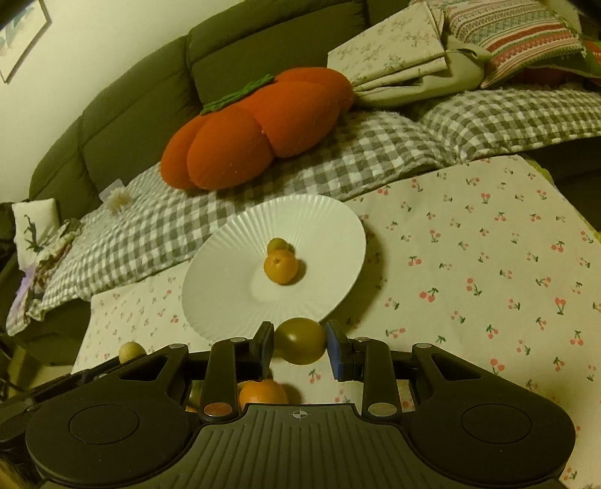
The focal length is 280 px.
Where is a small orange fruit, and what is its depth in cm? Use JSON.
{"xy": [280, 265], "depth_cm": 29.4}
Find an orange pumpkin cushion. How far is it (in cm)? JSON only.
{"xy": [230, 150], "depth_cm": 34.8}
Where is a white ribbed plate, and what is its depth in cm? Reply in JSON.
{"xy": [228, 296], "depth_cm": 31.4}
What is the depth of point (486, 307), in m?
0.203
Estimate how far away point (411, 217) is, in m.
0.312
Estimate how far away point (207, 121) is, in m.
0.389
